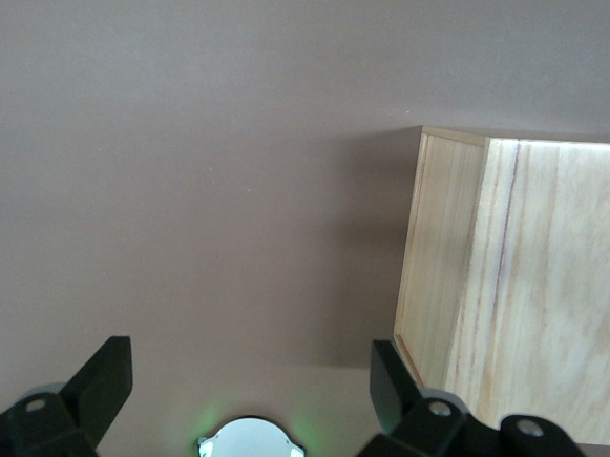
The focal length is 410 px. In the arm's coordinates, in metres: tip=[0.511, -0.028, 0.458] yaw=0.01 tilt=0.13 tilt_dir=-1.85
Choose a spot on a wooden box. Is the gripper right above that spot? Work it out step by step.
Wooden box: at (503, 317)
Going straight down, the gripper lands at: (281, 186)
Gap right in the picture ≈ 0.239 m
Gap up in the picture ≈ -0.113 m
Picture right, in the arm's axes = (cos(yaw), sin(yaw)) = (cos(0.01), sin(0.01)) = (1.000, 0.010)
Picture up, in the arm's axes = (-sin(yaw), cos(yaw)) = (-0.010, 1.000)
Move = gap right × picture right + gap up × picture up = 0.239 × (1.000, 0.010) + (-0.113) × (-0.010, 1.000) = (0.240, -0.111) m
New position = tip + move = (0.511, -0.028) + (0.240, -0.111) = (0.751, -0.139) m
Length of the move = √(0.240² + (-0.111)²) = 0.264 m
Lined up (within 0.02 m)? 0.264 ≥ 0.02, so no
